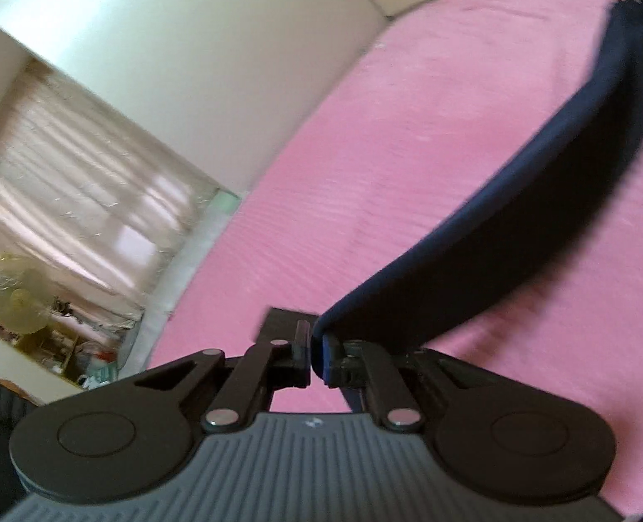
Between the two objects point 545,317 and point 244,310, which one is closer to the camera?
point 545,317

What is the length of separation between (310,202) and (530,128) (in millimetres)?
323

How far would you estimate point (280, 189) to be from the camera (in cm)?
56.5

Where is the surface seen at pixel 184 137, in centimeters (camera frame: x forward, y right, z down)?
(99.5, -50.6, -45.6)

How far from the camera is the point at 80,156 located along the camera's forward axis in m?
1.365

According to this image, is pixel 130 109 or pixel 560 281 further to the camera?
pixel 130 109

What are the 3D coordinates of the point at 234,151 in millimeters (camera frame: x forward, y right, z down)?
(1092, -330, -418)

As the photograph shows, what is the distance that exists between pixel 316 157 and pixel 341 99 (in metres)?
0.150

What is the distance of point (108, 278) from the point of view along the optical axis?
1.671 m

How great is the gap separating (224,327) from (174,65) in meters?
0.981

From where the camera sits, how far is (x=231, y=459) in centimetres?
5.1

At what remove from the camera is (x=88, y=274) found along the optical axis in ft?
5.137

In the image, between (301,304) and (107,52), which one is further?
(107,52)

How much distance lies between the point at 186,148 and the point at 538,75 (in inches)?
43.48

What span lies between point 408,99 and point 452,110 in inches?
3.73

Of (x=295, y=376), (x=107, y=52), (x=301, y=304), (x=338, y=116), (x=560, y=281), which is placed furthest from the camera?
(x=107, y=52)

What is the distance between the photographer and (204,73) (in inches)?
36.74

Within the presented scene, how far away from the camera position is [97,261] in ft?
5.330

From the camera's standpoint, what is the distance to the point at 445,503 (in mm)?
41

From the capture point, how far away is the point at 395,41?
494mm

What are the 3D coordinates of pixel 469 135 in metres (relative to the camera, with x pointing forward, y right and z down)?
(0.273, 0.154, -0.129)

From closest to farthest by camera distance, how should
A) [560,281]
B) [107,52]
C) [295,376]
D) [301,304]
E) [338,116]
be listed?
[295,376] < [560,281] < [301,304] < [338,116] < [107,52]

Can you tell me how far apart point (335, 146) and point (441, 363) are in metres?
0.449
